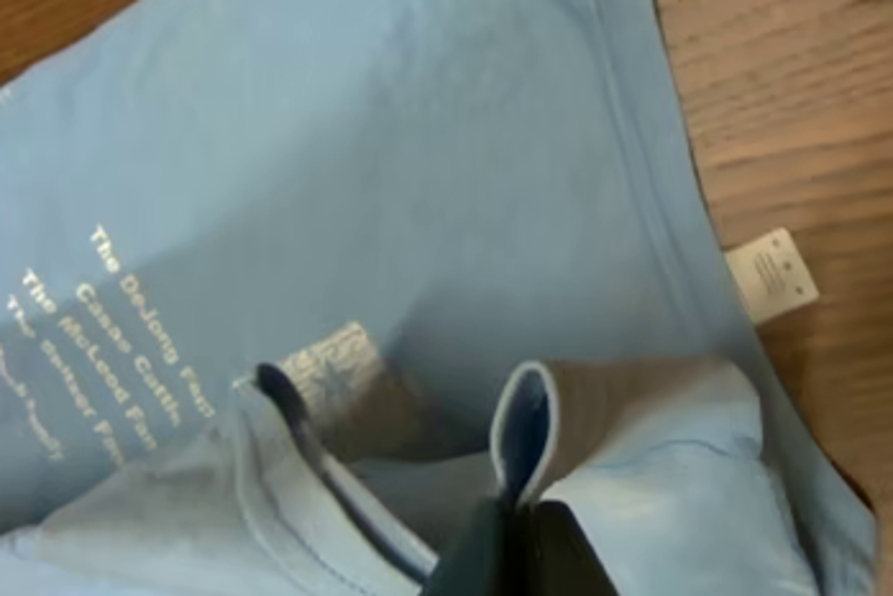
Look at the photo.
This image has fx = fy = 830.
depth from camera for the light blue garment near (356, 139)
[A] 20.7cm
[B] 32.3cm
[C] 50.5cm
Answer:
B
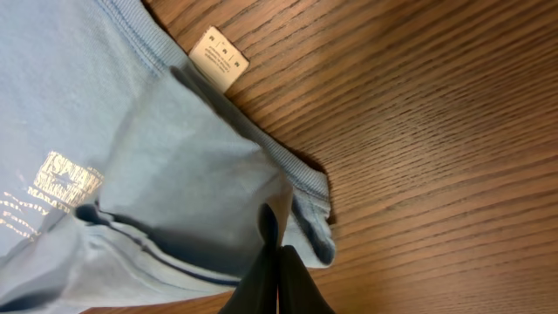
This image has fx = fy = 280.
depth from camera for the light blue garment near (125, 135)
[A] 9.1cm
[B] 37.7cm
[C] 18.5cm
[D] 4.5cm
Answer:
C
